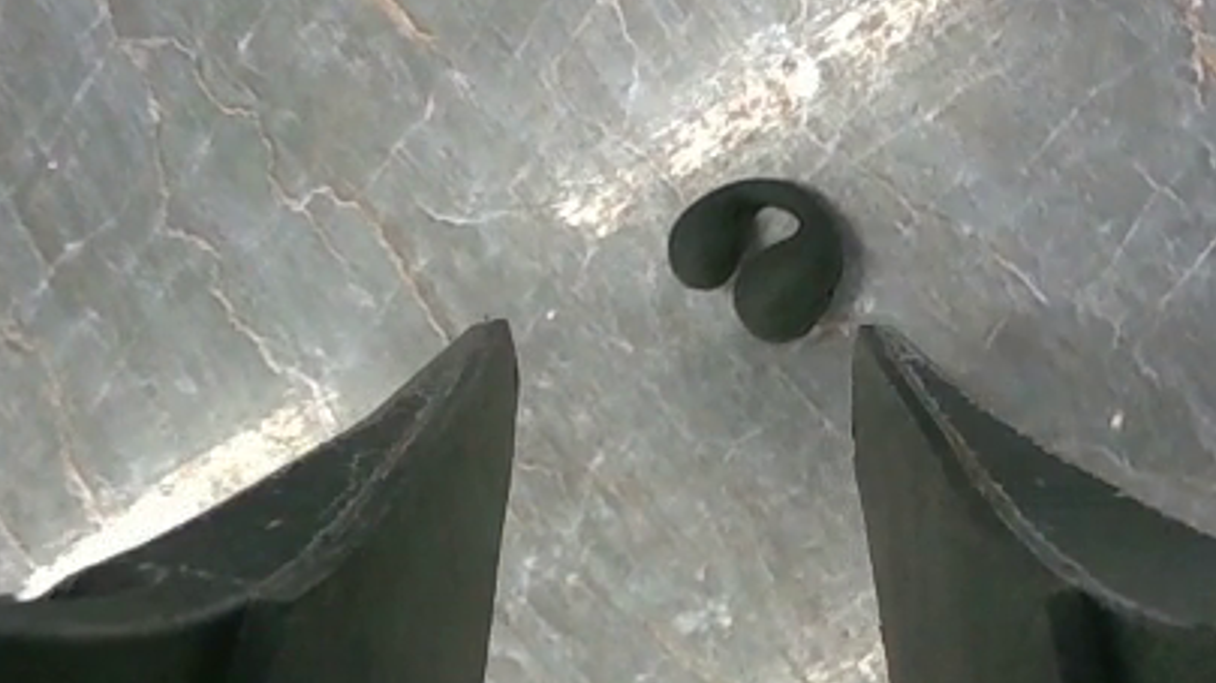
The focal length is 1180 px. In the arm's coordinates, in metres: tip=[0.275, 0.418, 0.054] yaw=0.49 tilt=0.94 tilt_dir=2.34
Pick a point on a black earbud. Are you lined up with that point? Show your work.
Black earbud: at (787, 281)
Going straight down, the gripper lands at: (764, 333)
Error right in the picture ≈ 0.005 m
Error up in the picture ≈ 0.009 m
Picture right, in the arm's axes = (cos(yaw), sin(yaw)) = (cos(0.49), sin(0.49)) = (0.882, 0.471)
Picture up, in the arm's axes = (-sin(yaw), cos(yaw)) = (-0.471, 0.882)
Move = error right · picture right + error up · picture up = 0.005 · (0.882, 0.471) + 0.009 · (-0.471, 0.882) = (0.000, 0.010) m
Target = tip + move = (0.275, 0.418) + (0.000, 0.010) = (0.275, 0.428) m
Distance to move = √(0.000² + 0.010²) = 0.010 m
Lined up (within 0.02 m)? 0.010 < 0.02, so yes
